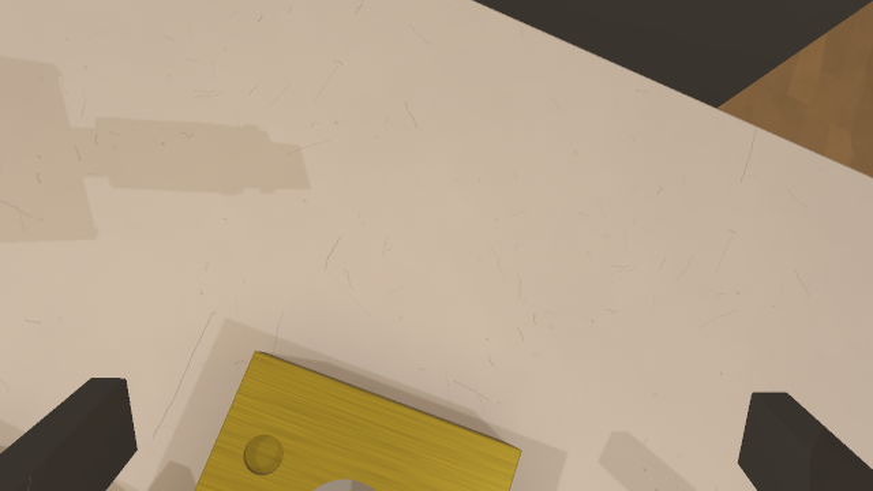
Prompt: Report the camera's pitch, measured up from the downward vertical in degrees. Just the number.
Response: 14

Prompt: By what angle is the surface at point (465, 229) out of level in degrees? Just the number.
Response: 0

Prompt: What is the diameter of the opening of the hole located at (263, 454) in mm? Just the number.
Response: 15

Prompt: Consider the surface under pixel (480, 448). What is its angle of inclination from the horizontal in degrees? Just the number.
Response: 0

